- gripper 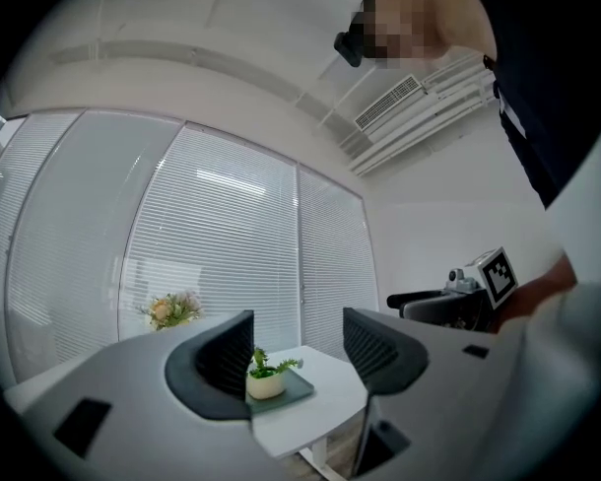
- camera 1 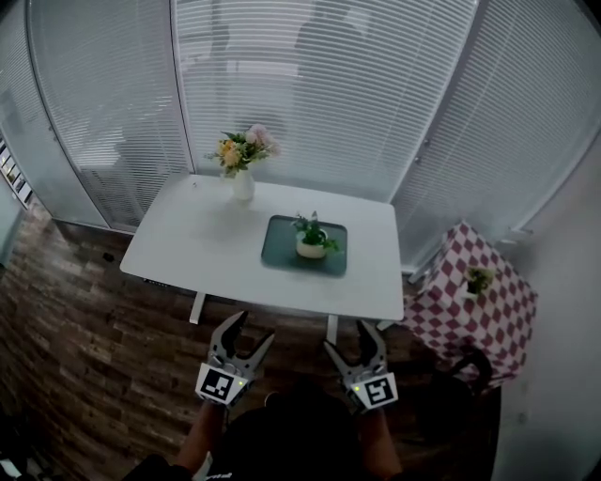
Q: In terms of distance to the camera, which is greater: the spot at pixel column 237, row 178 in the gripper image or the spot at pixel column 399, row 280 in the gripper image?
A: That would be the spot at pixel column 399, row 280 in the gripper image.
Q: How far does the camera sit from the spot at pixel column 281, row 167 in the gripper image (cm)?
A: 121.1 centimeters or so.
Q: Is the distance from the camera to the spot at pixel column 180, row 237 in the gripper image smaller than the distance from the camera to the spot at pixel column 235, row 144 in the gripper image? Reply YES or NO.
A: YES
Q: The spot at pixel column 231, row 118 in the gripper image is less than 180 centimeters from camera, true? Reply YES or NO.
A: YES
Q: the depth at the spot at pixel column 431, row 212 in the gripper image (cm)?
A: It's roughly 128.3 centimeters from the lens.
